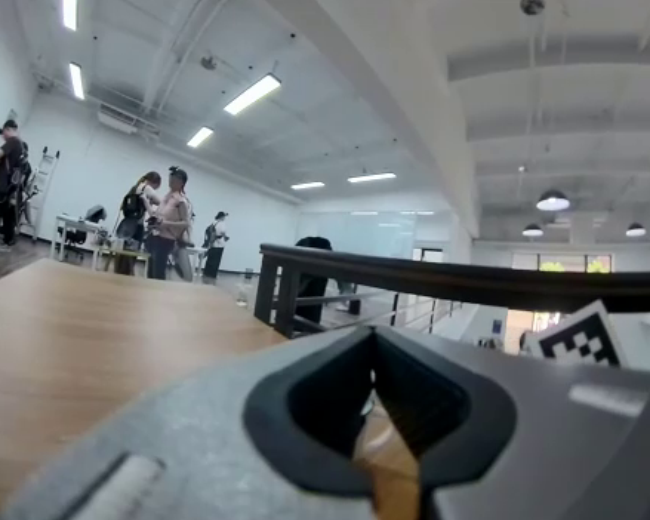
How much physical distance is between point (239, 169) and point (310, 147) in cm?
175.4

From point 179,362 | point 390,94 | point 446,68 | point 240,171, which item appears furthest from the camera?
point 240,171

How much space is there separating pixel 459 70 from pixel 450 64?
0.474ft

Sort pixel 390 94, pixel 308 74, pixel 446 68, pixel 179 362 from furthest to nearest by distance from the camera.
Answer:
pixel 308 74, pixel 446 68, pixel 390 94, pixel 179 362

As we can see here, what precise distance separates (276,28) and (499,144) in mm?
4046

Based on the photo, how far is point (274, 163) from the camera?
5.330 m

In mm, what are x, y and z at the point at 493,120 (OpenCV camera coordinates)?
(2705, -2180, 2520)

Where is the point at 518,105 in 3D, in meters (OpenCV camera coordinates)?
(2.808, -2.165, 2.016)

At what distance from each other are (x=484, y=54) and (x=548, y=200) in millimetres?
2202

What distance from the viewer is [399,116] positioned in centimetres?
132.4

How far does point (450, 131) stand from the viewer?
7.202 ft

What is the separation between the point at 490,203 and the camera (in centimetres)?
459.9

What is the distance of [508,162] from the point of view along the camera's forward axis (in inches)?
132.34

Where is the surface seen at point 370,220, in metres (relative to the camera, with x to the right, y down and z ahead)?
(1.002, -0.869, 4.760)

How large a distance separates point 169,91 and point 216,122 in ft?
3.999

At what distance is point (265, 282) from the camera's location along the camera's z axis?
84.0 cm

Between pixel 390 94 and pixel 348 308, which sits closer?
pixel 390 94

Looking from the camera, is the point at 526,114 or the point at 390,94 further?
the point at 526,114

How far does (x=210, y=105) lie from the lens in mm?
3388

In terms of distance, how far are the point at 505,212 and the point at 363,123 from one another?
4.175 m

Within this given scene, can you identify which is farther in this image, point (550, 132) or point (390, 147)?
point (390, 147)

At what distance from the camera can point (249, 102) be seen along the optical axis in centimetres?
229.0

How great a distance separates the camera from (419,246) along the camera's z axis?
177.96 inches
